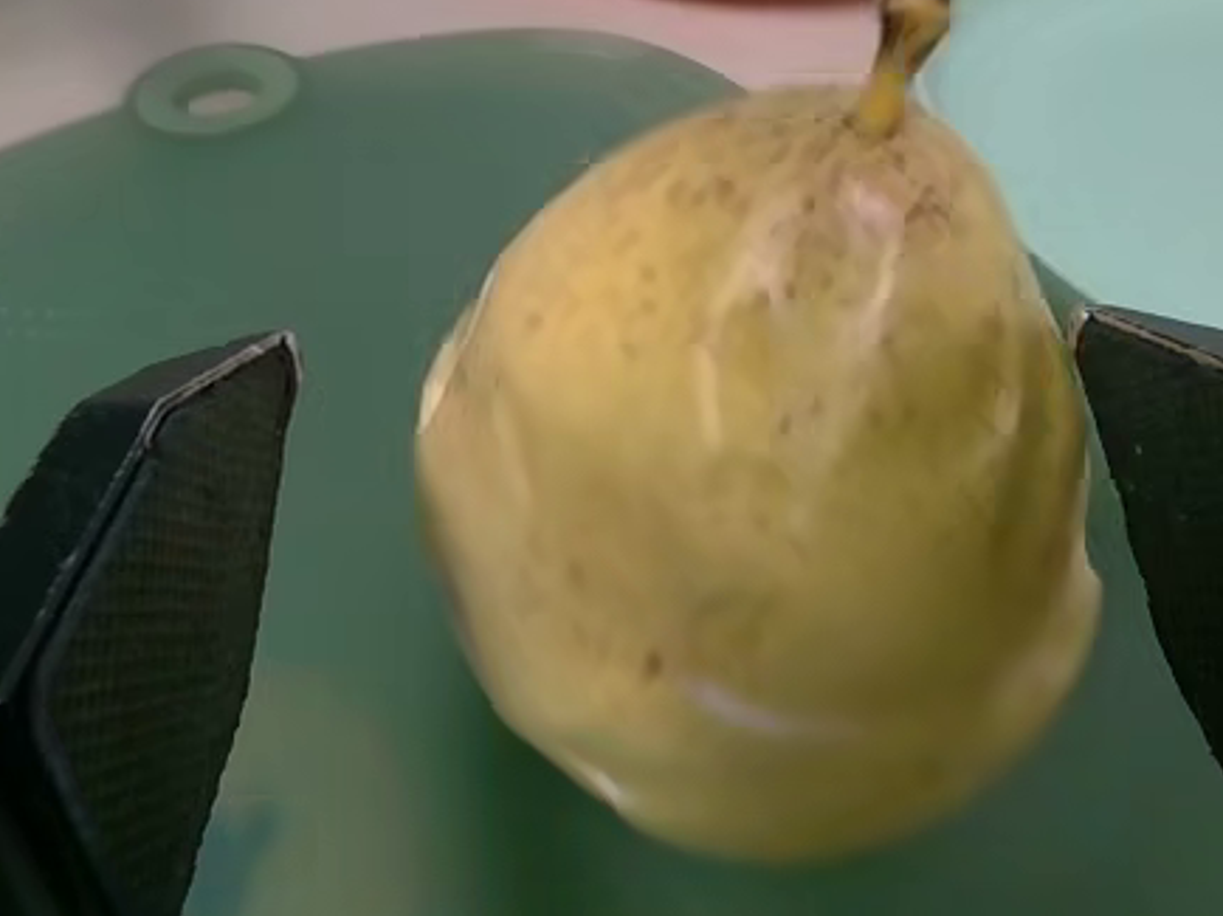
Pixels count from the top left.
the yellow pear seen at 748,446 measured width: 60 mm
